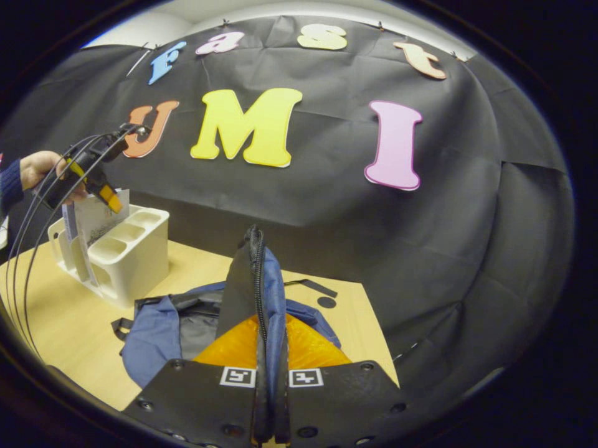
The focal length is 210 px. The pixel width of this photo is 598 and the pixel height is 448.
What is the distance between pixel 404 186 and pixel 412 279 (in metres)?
0.34

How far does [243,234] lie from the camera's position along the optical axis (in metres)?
0.64

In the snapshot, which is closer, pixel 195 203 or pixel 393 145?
pixel 393 145

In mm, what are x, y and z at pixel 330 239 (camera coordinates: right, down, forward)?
(96, 50, 611)

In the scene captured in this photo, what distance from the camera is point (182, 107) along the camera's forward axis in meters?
0.58

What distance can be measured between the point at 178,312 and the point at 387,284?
2.026 ft

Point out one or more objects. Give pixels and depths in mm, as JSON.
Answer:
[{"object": "schoolbag", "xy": [156, 330], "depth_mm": 259}]

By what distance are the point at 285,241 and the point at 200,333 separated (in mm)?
397

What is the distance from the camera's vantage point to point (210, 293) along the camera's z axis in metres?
0.39

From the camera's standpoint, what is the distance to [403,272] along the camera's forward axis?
0.59 meters

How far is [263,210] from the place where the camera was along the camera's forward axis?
615mm

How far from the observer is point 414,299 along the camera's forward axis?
0.59m

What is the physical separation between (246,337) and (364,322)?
474 millimetres

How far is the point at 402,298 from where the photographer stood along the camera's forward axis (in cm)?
60.6

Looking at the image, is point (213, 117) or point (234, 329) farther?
point (213, 117)

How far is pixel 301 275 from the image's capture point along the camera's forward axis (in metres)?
0.66

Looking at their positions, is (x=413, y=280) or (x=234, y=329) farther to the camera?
(x=413, y=280)

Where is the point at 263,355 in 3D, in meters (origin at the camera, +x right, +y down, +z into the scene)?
(-0.016, 0.074, 0.081)
